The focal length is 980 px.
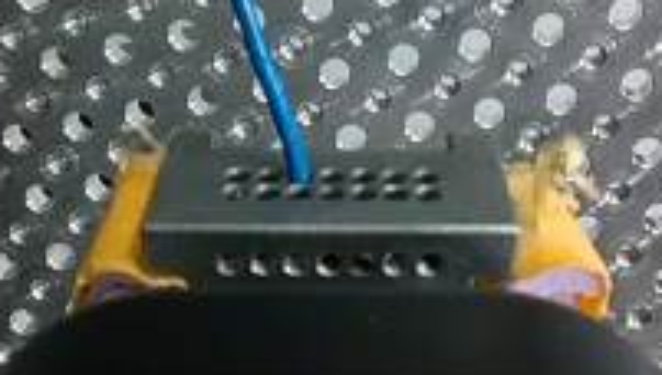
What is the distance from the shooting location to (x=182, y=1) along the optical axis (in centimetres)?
27.3

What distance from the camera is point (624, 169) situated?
27.4 cm

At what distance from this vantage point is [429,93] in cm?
27.3

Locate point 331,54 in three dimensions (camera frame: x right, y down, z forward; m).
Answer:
(0.000, -0.037, 0.273)

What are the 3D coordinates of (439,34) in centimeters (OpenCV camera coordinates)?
(3.0, -4.2, 26.6)

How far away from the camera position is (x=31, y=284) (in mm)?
315

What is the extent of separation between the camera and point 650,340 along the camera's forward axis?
29.3cm

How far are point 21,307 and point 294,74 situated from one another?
0.12 m

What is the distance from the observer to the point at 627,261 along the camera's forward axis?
285 mm

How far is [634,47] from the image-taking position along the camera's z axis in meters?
0.26

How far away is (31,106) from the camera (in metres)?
0.29

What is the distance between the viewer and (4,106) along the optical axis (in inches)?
11.52

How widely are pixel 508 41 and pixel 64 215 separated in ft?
0.47

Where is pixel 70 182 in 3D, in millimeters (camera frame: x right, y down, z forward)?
(-79, -2, 299)

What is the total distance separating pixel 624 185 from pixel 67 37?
6.43 inches
